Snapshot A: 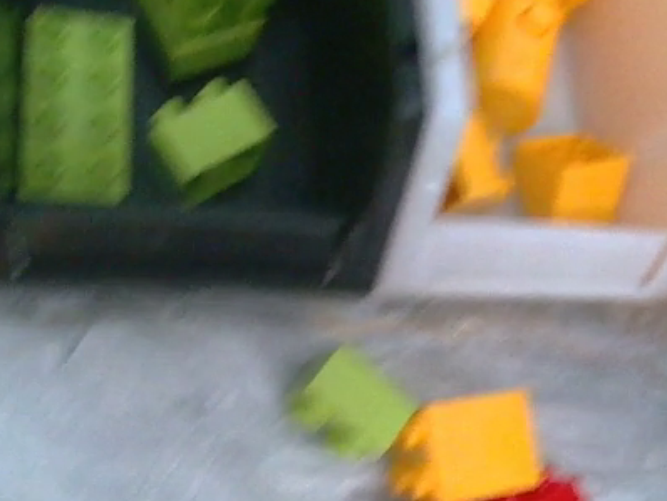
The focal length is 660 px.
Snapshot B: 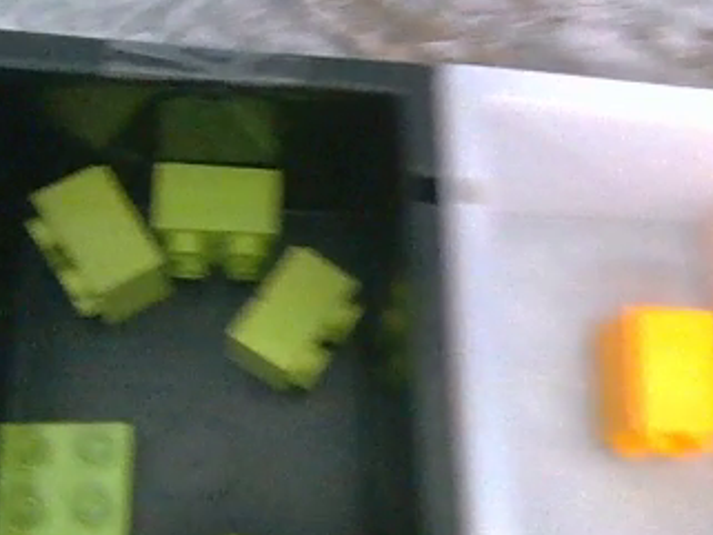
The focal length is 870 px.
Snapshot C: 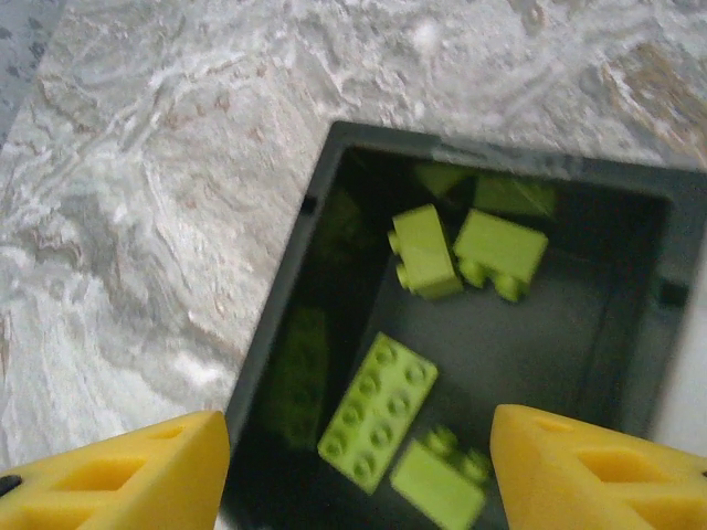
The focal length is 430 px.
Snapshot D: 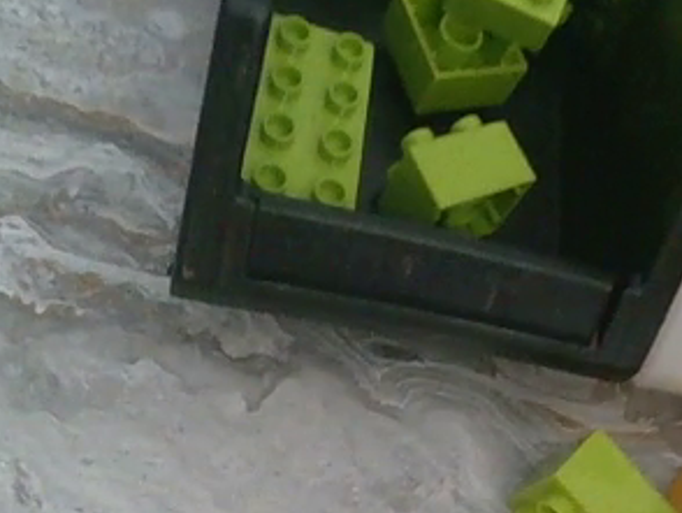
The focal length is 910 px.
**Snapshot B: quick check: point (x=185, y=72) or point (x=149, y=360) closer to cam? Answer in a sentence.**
Comparing how far point (x=185, y=72) and point (x=149, y=360) are from the camera, the nearer is point (x=185, y=72).

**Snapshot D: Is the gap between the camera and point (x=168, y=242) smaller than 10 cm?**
No.

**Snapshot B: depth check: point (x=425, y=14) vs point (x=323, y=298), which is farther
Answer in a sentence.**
As for point (x=425, y=14) and point (x=323, y=298), the farther away is point (x=425, y=14).

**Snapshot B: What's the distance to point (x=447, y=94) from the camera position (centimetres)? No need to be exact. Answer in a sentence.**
Point (x=447, y=94) appears at a camera distance of 22 cm.

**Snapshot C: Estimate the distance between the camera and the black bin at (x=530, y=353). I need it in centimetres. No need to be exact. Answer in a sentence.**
Relative to the camera, the black bin at (x=530, y=353) sits at a depth of 19 cm.

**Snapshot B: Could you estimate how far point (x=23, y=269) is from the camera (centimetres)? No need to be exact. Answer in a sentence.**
Along the camera's viewing axis, point (x=23, y=269) is 26 cm out.

